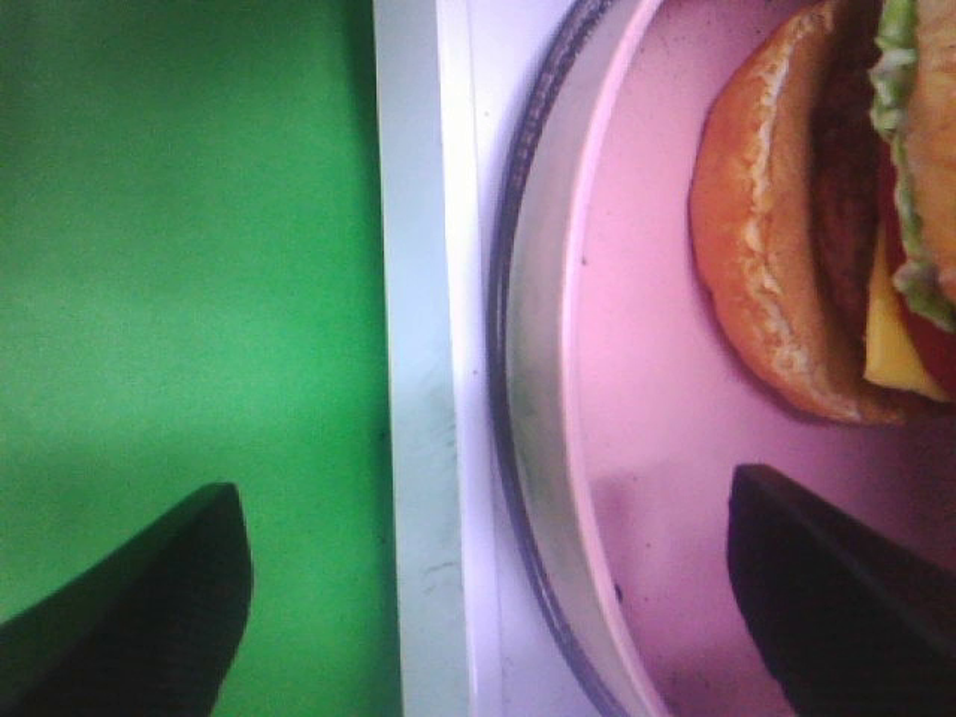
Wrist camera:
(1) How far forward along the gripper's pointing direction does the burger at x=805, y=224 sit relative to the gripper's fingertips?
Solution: 71 millimeters or so.
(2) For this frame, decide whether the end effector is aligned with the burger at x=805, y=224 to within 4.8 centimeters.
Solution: nope
